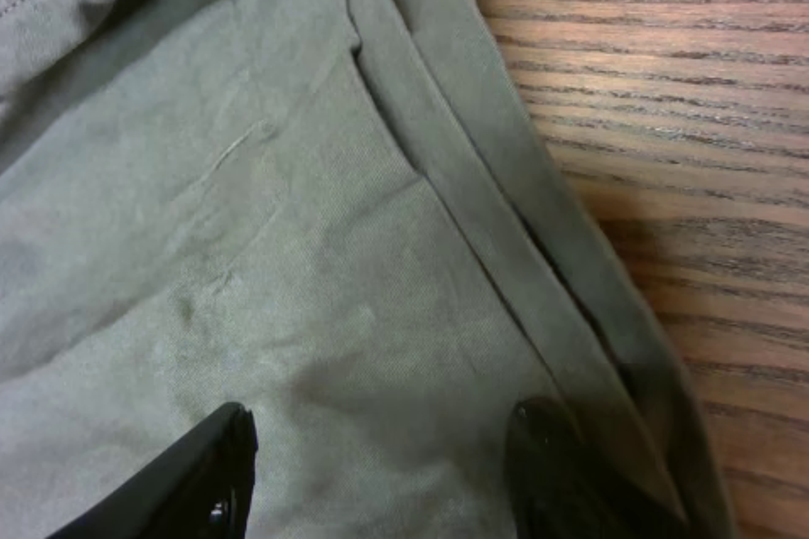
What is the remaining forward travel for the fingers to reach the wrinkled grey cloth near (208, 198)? ~0.06 m
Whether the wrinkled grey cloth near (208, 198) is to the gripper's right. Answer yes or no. no
